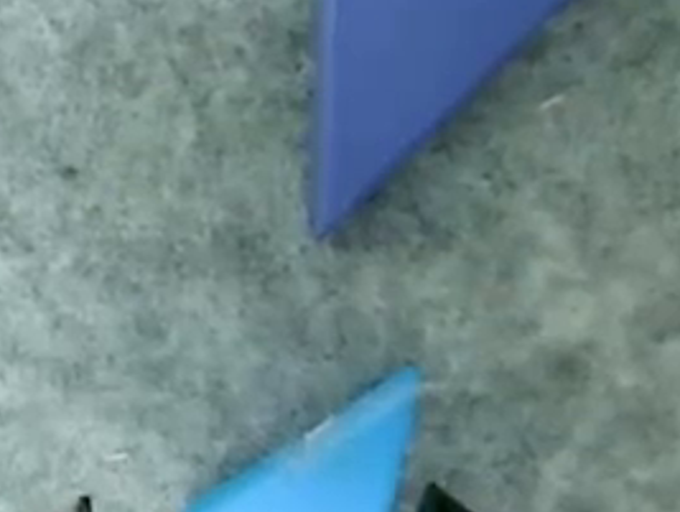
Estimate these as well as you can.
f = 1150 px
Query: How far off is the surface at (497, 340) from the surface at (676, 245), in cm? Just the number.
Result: 2.4
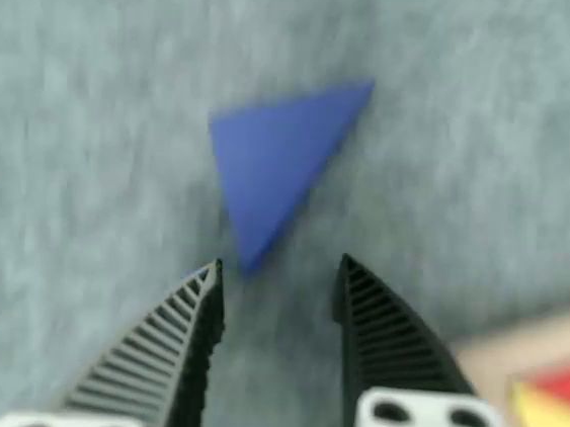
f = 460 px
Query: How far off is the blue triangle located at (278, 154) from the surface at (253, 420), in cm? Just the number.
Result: 7.5
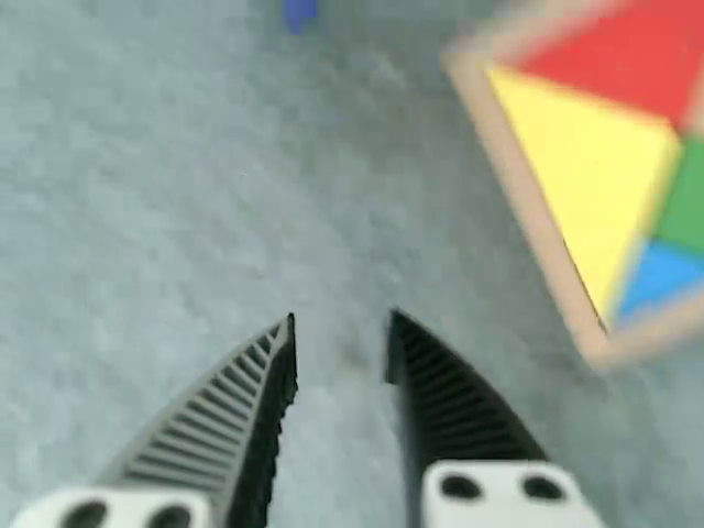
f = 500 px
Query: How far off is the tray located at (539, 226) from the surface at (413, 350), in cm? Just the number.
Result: 9.5
